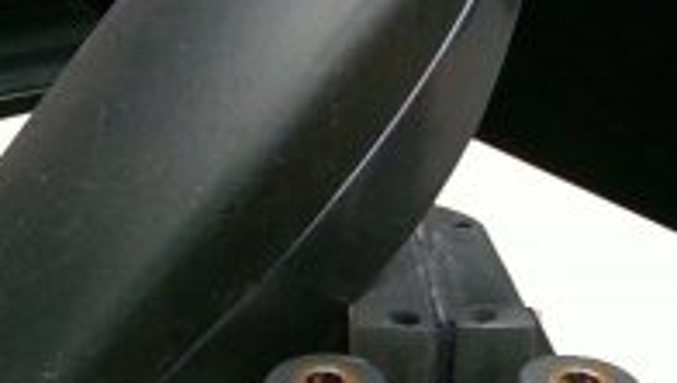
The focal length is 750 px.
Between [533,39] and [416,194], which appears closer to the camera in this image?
[416,194]

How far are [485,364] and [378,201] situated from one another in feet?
0.073

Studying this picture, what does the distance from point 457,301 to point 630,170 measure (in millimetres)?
1140

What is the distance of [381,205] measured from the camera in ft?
0.288

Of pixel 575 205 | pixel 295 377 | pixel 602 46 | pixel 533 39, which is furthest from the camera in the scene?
pixel 533 39

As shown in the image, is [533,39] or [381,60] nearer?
[381,60]

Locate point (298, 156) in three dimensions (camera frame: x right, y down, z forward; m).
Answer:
(-0.004, -0.004, 0.082)

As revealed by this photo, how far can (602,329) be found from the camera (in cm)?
34.8

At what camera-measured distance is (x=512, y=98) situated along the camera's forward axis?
1.277 meters

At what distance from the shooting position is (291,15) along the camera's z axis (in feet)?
0.286

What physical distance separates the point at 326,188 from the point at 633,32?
111.0 cm

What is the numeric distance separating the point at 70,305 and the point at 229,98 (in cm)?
2.8

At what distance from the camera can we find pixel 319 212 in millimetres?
84

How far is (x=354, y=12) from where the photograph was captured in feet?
0.278

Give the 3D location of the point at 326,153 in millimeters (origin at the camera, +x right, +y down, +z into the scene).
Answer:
(-1, -4, 83)

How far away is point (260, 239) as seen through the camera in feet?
0.267

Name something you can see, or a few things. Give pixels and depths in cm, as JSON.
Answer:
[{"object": "black handle", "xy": [146, 253], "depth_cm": 8.0}]

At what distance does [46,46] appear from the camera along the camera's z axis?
123.7 cm
